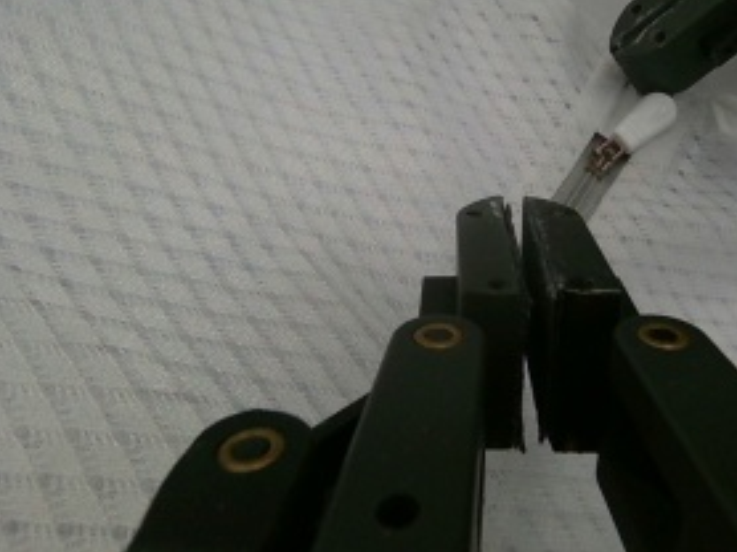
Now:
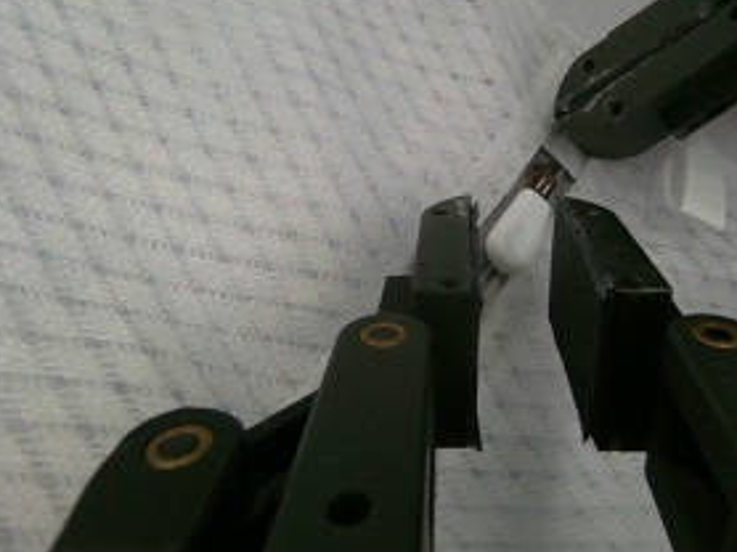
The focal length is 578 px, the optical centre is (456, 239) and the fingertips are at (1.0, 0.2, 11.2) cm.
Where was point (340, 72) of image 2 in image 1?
[437, 82]
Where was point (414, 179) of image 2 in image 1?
[499, 163]
